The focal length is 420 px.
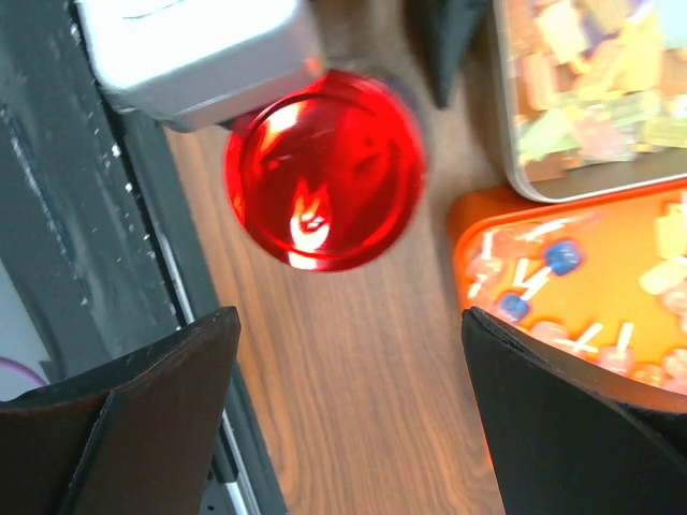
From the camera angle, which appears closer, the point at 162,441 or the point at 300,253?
the point at 162,441

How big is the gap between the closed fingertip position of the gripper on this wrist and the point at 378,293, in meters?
0.140

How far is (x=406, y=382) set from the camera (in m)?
0.316

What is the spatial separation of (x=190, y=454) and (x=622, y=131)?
25.4 cm

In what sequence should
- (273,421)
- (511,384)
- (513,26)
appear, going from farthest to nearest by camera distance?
(273,421)
(513,26)
(511,384)

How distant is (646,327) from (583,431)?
25.9 cm

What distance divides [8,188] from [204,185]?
13.2 centimetres

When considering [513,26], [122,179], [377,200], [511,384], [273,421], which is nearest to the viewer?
[511,384]

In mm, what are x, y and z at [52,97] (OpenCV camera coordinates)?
(-180, -100, 250)

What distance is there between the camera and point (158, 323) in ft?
1.019

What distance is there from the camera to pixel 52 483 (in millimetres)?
61

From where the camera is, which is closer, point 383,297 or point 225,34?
point 225,34

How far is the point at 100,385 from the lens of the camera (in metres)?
0.080

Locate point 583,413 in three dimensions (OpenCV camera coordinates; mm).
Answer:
(40, 26, 72)

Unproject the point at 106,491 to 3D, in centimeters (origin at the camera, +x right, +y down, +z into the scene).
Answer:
(-4.2, 3.9, 7.2)

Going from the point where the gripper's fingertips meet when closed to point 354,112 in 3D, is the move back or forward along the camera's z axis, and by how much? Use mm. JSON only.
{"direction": "back", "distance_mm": 20}

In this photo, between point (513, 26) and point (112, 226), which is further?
point (112, 226)

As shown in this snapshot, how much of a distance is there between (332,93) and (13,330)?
334 millimetres

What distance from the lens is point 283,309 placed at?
0.300 metres

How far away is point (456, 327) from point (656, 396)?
22.3cm

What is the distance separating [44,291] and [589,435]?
1.155 ft

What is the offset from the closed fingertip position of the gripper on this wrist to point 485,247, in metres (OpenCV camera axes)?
(0.083, -0.028, 0.109)

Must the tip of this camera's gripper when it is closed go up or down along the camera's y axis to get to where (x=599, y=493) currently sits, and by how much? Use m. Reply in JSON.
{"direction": "down", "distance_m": 0.020}

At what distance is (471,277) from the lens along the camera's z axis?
268 mm

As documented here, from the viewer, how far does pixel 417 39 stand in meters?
0.226

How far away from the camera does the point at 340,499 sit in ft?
1.225

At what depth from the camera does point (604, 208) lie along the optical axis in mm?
248
